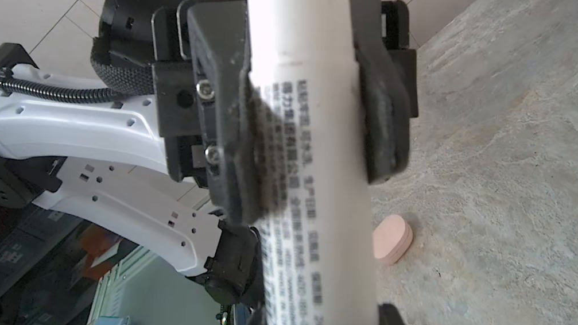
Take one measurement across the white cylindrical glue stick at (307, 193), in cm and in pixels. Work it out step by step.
True size: about 2.1 cm
Edge pixels: (261, 197), (367, 189)
Size in pixels = sqrt((367 - 261)^2 + (197 - 189)^2) = 106 px
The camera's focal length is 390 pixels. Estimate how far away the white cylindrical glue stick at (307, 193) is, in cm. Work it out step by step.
Distance = focal length * true size / size in pixels = 390 * 2.1 / 106 = 7.7 cm
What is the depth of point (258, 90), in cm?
7.7
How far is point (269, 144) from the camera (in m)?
0.076
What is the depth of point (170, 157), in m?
0.157
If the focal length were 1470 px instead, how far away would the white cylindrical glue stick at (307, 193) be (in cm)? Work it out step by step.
Distance = focal length * true size / size in pixels = 1470 * 2.1 / 106 = 29.1 cm
